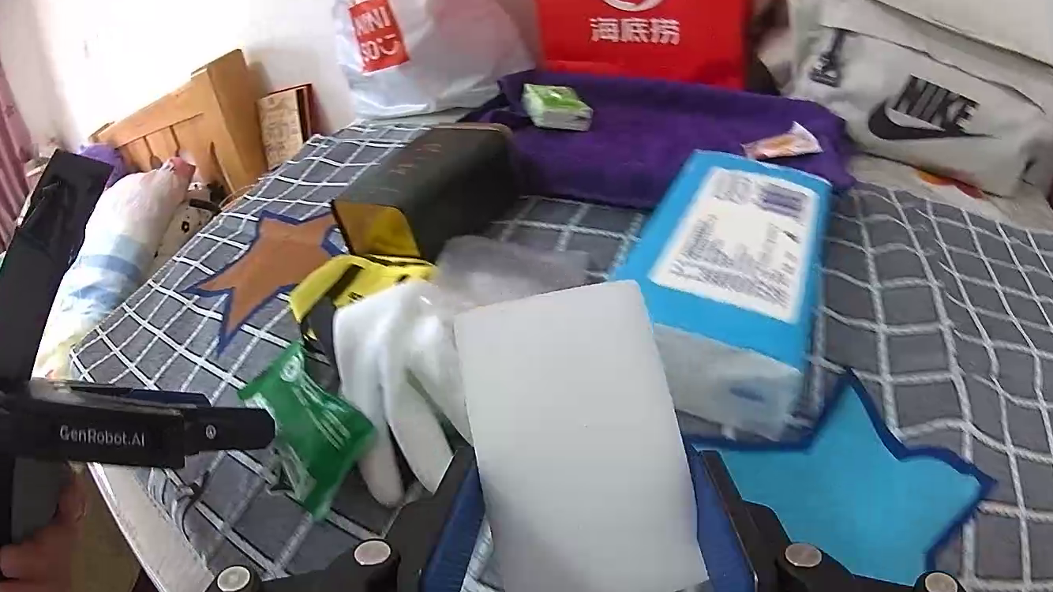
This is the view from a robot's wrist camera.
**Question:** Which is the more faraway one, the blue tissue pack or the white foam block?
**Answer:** blue tissue pack

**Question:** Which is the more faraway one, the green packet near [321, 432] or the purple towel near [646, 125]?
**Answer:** purple towel

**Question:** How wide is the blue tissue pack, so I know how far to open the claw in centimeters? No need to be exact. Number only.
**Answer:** 9

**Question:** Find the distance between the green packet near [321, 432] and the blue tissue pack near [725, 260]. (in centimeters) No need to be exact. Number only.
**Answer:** 21

